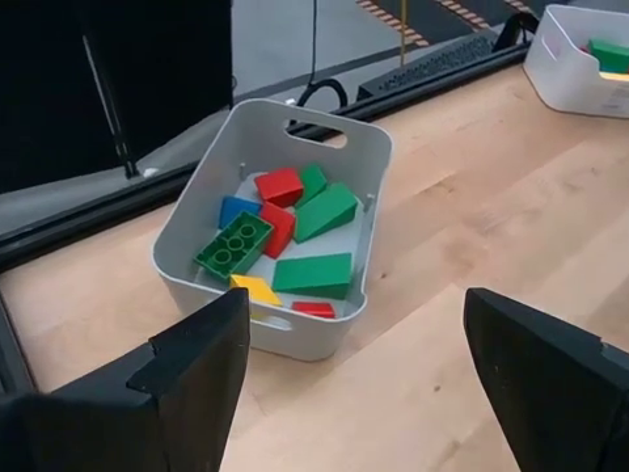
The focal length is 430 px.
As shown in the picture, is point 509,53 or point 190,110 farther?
point 190,110

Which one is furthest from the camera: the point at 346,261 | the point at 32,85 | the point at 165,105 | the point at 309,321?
the point at 165,105

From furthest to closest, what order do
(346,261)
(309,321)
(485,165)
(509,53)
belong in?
(509,53), (485,165), (346,261), (309,321)

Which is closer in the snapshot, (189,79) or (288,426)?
(288,426)

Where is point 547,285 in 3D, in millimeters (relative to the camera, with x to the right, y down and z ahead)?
(213, 45, 385)

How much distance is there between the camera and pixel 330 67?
2.20 m

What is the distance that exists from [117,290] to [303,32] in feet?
7.77

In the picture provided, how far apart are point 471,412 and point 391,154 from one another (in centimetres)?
21.0

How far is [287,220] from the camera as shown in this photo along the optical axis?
0.37 meters

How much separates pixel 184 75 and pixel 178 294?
1.46 m

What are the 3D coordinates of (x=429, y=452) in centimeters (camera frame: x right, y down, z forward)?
(7.8, 14.8, 28.5)

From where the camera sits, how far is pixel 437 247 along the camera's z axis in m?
0.40

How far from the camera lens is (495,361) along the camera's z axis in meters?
0.09

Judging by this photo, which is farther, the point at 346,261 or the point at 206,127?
the point at 206,127

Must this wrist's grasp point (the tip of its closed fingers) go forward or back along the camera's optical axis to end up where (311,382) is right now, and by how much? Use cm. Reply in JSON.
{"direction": "forward", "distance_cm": 19.8}

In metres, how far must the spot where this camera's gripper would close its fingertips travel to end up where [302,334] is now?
0.18

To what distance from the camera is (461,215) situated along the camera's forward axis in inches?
16.83

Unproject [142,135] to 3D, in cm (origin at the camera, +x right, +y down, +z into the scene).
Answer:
(-62.3, -36.2, 153.4)

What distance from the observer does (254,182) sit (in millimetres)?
397

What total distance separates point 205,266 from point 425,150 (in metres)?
0.29

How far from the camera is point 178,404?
67 millimetres

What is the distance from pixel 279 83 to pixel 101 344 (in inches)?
76.00

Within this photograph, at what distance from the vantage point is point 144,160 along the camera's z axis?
1.60 m

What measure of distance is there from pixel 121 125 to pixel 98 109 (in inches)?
3.59

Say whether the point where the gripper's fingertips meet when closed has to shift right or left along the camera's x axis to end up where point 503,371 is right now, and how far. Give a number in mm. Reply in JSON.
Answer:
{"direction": "right", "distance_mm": 28}

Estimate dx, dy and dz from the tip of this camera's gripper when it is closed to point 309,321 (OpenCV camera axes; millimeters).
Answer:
(-14, 33, 153)

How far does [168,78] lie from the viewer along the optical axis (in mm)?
1489
